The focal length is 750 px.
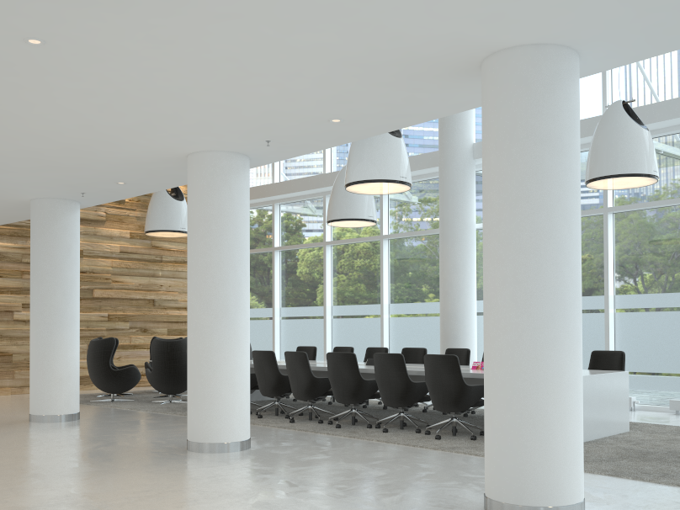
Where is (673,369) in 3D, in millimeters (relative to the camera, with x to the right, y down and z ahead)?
(5050, 1737, 11172)

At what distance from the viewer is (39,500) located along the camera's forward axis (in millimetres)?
5376

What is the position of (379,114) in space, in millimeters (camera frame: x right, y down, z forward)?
(336, -1203, 6529)

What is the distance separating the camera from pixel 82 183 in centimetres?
948

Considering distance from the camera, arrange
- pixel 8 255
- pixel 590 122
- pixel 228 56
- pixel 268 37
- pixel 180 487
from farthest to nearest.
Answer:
pixel 8 255
pixel 590 122
pixel 180 487
pixel 228 56
pixel 268 37

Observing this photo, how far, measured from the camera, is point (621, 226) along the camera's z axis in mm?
11988

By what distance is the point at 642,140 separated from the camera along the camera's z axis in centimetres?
920

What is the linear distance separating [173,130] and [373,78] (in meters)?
2.25

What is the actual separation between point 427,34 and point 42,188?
21.7 feet

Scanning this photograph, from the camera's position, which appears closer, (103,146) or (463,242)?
(103,146)

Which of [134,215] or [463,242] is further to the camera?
[134,215]

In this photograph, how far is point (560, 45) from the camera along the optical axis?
501 cm

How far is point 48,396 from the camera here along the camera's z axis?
33.3ft

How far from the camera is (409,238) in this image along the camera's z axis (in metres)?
15.0

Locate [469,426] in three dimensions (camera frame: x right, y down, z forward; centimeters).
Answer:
(165, 219, 940)

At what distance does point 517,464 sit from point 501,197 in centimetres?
175

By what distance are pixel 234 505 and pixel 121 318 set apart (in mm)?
12051

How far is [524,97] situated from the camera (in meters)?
4.97

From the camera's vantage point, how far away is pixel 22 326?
1501 centimetres

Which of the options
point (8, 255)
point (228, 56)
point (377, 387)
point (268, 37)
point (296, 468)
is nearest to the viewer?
point (268, 37)

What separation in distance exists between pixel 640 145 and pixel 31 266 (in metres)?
8.17

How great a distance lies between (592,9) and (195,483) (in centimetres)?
447

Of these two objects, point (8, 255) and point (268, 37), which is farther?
point (8, 255)
